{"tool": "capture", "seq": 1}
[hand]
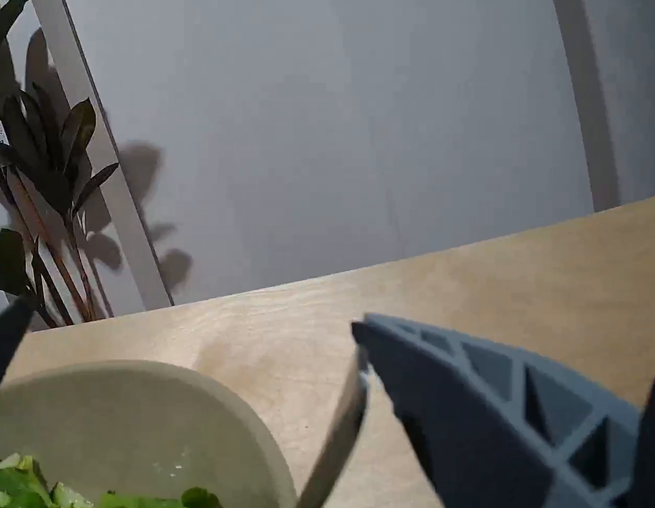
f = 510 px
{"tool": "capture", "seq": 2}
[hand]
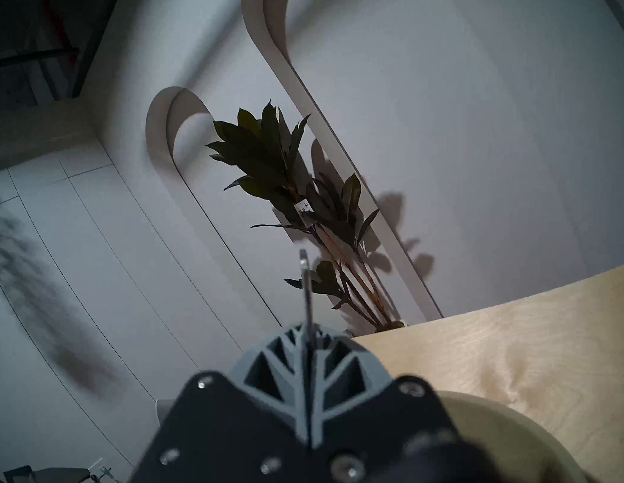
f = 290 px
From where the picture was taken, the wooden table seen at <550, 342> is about 0.25 meters away.
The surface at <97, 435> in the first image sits 0.21 meters from the camera.
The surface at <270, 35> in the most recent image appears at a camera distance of 1.48 meters.
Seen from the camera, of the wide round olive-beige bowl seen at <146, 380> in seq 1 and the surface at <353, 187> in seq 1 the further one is the surface at <353, 187> in seq 1.
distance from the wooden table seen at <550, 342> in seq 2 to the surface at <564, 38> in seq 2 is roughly 1.14 meters
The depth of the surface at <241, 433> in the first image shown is 0.17 meters.
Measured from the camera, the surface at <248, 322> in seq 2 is 2.35 meters away.
